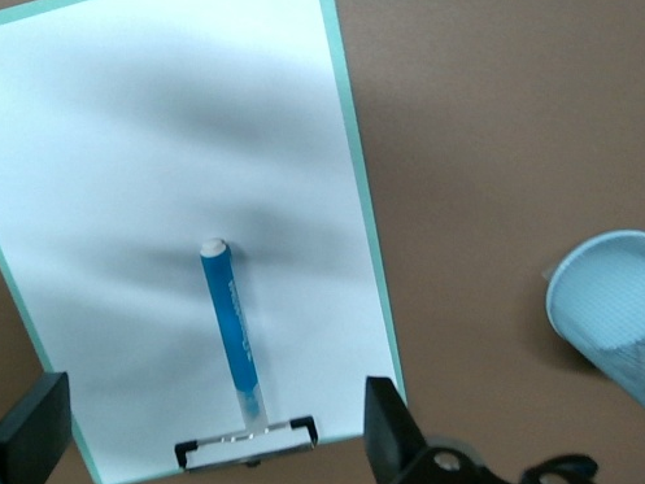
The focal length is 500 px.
Which side of the image centre is crowded by the light blue cup, right or left?
a: right
b: left
a
To push the clipboard at (135, 118) off the nearer of the photo's left and right edges, which side of it do I poke, left or right?
a: right
b: left
a
If I push the light blue cup from its right side, will it move toward the centre or away from the centre of the photo?
a: toward the centre
b: away from the centre
a
